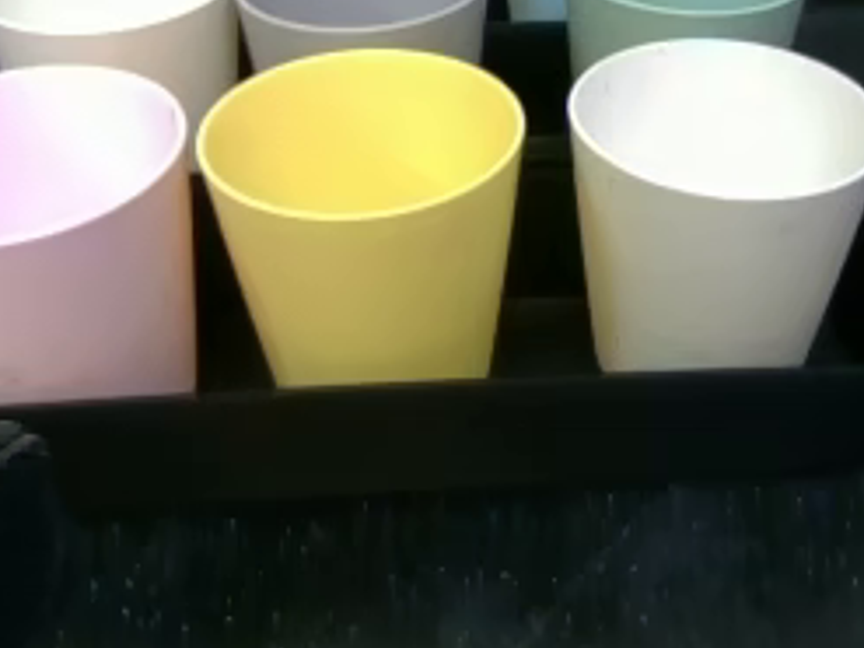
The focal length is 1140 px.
Q: From this photo, how wide is the yellow cup at x=358, y=145, in millimetres? Tell me briefly.
A: Probably around 63 mm.
Q: Estimate how far from the lens the yellow cup at x=358, y=145 is. Report lengths in millimetres. Tell me briefly.
A: Maybe 296 mm.
Q: I'd like the distance from the camera to the white cup at x=732, y=134. Report lengths in millimetres. Tell me briefly.
A: Approximately 299 mm.
